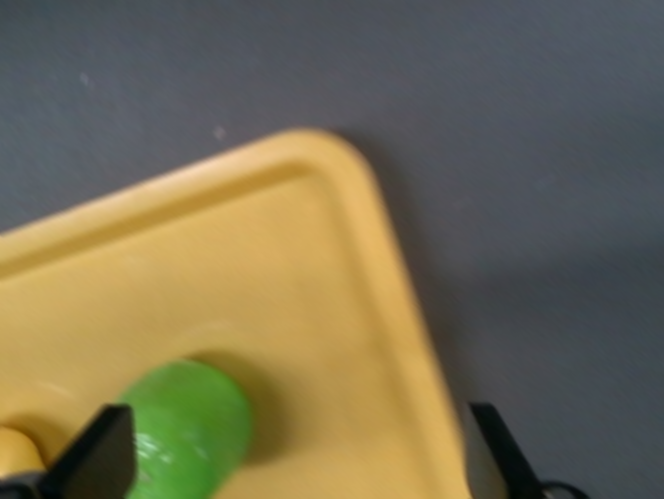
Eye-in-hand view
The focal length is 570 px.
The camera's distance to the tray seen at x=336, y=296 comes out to 304 mm.
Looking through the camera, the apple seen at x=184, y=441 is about 252 mm away.
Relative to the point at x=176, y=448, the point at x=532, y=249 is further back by 40 mm.
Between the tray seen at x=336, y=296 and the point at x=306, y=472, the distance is 107 mm.
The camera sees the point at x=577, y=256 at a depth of 286 mm.
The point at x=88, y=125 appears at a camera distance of 299 mm.
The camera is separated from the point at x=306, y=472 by 329 mm.
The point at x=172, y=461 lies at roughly 247 mm from the camera.
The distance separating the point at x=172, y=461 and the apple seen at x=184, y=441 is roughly 9 mm.
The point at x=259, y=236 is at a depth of 301 mm.
